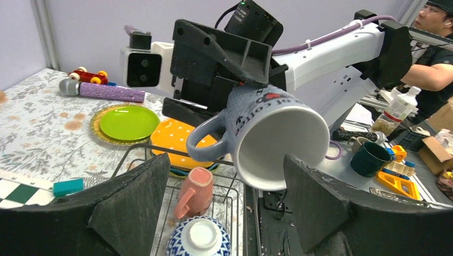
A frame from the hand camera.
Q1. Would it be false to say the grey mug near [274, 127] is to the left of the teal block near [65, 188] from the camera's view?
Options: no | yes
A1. yes

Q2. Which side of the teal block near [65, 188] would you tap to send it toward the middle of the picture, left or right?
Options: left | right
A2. left

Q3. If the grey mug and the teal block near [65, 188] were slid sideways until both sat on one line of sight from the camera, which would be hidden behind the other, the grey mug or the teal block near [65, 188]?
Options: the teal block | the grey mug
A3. the teal block

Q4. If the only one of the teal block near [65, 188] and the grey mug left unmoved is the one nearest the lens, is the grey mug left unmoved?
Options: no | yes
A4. yes

